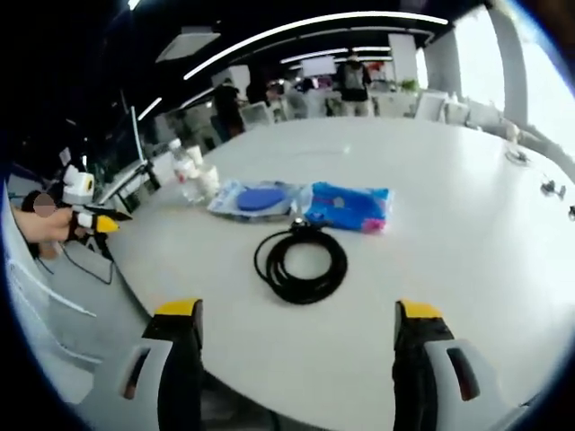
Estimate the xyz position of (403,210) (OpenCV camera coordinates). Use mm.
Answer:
(178, -14, 281)

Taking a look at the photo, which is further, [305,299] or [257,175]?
[257,175]

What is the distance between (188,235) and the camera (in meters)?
0.349

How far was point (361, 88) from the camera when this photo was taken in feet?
6.820

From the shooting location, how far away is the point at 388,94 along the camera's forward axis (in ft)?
7.379

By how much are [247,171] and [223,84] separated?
3.531 meters

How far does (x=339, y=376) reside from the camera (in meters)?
0.127

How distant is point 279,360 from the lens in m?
0.151

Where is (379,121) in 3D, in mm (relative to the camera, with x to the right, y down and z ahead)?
(405, -475, 778)

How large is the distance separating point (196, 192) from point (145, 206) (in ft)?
1.180

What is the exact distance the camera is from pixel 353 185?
368mm

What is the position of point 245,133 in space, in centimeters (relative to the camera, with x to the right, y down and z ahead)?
(-33.3, -56.2, 112.9)

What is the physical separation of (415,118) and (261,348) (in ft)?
5.695

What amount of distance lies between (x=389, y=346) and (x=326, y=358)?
63 mm

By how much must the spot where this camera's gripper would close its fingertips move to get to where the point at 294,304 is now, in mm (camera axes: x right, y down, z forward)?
(-14, 42, 72)

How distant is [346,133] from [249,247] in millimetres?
600

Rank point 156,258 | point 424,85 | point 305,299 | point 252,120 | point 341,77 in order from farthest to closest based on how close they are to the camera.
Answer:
point 424,85
point 252,120
point 341,77
point 156,258
point 305,299

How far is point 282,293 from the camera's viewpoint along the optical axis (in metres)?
0.210

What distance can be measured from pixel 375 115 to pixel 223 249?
312.3 cm

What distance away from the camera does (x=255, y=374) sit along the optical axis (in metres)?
0.139

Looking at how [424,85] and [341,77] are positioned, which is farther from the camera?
[424,85]

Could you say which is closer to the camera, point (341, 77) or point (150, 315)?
point (150, 315)

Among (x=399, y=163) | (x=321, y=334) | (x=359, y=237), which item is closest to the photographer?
(x=321, y=334)

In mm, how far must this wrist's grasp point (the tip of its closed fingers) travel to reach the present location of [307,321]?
76

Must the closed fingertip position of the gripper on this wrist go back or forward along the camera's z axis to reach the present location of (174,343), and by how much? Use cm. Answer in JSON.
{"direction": "back", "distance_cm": 7.0}

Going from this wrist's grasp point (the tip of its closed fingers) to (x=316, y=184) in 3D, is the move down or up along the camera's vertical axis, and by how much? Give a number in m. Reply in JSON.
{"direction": "up", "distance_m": 0.112}

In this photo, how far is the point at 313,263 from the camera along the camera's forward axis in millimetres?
242
